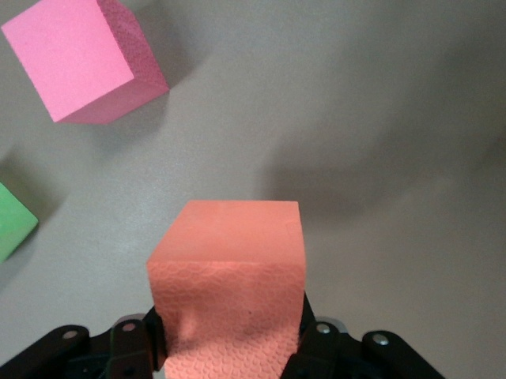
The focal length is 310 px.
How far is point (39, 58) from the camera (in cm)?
17.6
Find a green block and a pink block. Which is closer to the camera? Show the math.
Green block: pixel (18, 221), depth ≈ 24.7 cm
Pink block: pixel (83, 50), depth ≈ 17.3 cm
Depths: 17.3 < 24.7
Closer: pink block
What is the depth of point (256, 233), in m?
0.133
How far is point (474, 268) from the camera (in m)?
0.236
